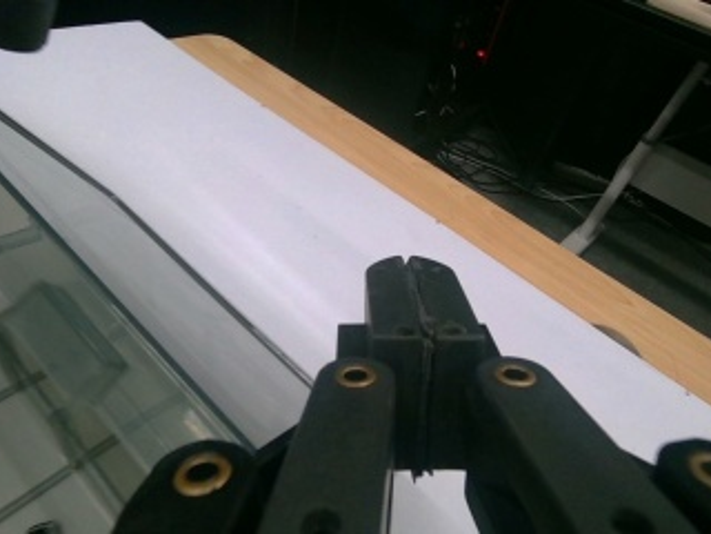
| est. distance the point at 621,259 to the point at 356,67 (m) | 1.04 |
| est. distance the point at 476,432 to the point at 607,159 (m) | 1.90 |
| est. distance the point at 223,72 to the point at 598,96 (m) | 1.44 |
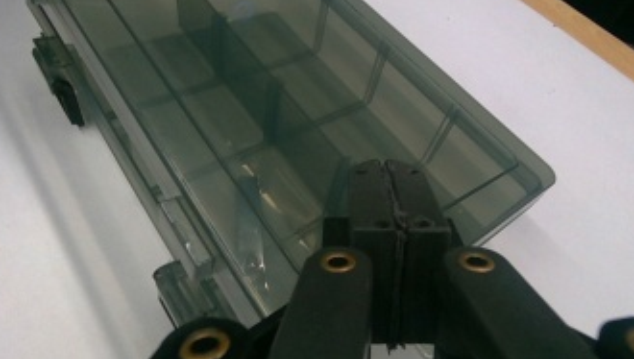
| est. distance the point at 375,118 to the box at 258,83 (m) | 0.07 |
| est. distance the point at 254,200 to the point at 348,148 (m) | 0.06 |
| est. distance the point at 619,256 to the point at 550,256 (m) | 0.04 |
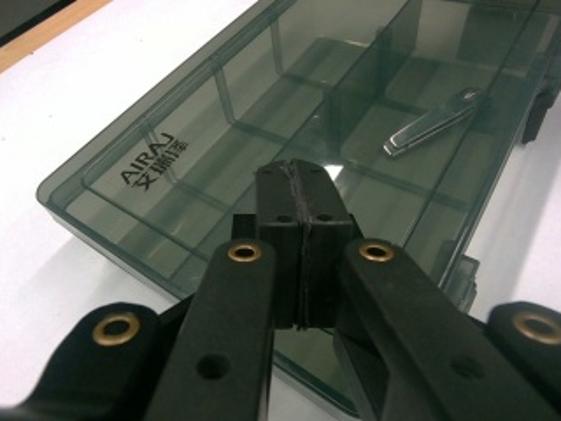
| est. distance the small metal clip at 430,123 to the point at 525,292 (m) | 0.09 |
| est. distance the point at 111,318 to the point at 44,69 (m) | 0.29 |
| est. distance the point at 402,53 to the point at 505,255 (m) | 0.12 |
